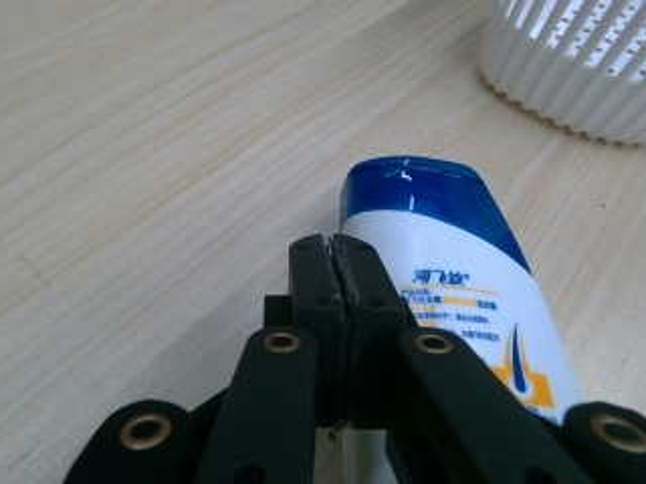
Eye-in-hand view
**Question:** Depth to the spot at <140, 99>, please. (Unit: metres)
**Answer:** Roughly 0.182m.

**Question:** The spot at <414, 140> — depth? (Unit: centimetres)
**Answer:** Close to 18.6cm.

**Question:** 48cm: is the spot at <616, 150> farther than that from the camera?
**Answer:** nope

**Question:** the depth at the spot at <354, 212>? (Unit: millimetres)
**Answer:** Around 113mm.

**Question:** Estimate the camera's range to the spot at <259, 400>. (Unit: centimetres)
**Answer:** The camera is 5.8cm from the spot at <259, 400>.

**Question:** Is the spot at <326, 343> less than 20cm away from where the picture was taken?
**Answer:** yep

